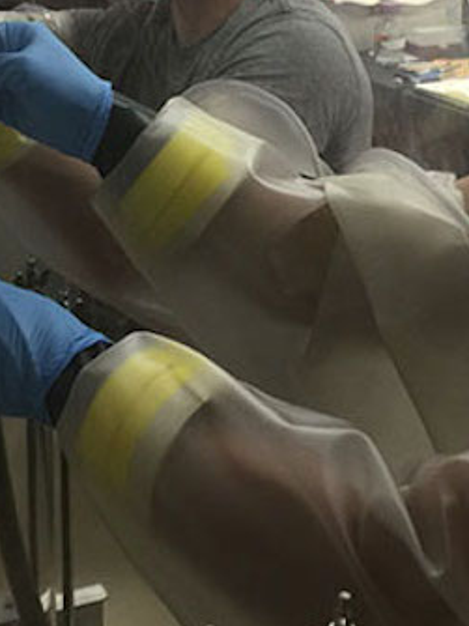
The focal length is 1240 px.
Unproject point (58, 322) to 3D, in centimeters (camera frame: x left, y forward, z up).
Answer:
(15, 104, -1)

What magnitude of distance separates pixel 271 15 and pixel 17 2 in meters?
0.62

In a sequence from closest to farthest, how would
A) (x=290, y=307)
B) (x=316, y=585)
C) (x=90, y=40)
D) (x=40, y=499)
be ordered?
(x=316, y=585), (x=290, y=307), (x=40, y=499), (x=90, y=40)

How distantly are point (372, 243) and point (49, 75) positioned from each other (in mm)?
376

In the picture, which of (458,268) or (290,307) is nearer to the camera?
(458,268)

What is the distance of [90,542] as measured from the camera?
4.92 ft

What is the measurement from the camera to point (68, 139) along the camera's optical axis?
1129 millimetres

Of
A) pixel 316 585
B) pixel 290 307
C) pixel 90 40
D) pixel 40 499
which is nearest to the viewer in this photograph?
pixel 316 585

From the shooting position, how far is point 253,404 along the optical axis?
88cm

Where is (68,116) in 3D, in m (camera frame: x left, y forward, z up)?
(0.15, 1.12, 0.18)

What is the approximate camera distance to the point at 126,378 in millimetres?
921

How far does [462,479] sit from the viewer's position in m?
0.75

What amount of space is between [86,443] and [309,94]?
0.36m

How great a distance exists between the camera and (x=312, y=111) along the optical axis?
105 cm

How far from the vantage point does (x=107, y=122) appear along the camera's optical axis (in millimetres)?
1112

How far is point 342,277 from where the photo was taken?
0.94 m

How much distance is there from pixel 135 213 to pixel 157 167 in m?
0.05

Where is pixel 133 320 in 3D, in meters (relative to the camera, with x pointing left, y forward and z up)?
(0.11, 1.34, -0.01)

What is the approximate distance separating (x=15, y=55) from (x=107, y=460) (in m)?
0.42

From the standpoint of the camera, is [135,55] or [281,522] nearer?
[281,522]

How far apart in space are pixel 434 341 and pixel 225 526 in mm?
194

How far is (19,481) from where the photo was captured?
1.23 metres

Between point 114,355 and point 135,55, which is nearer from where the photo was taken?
point 114,355
